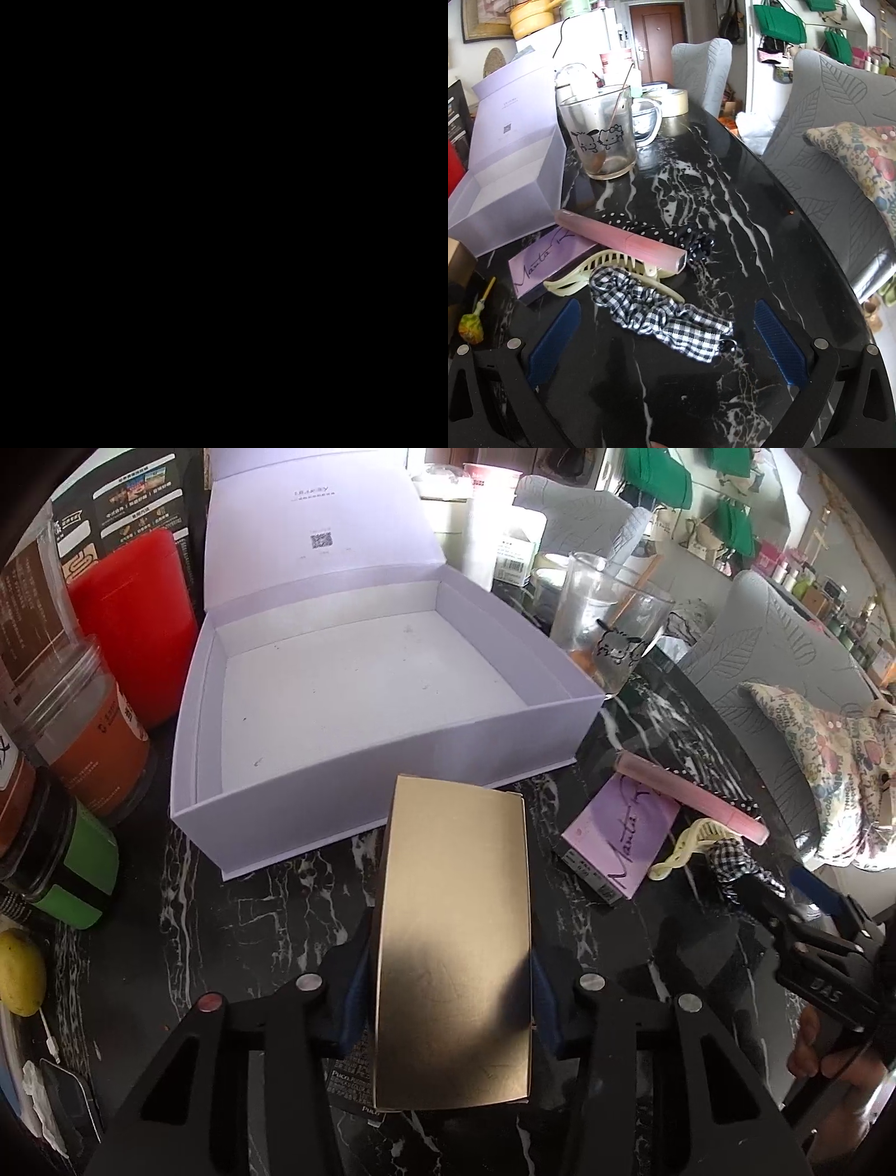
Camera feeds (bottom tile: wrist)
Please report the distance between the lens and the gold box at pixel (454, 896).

Approx. 9 centimeters.

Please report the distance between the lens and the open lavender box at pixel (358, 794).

Approx. 15 centimeters.

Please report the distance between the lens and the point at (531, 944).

Approx. 10 centimeters.

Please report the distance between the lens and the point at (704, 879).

Approx. 18 centimeters.

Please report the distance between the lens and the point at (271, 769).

Approx. 18 centimeters.

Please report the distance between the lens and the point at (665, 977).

Approx. 15 centimeters.

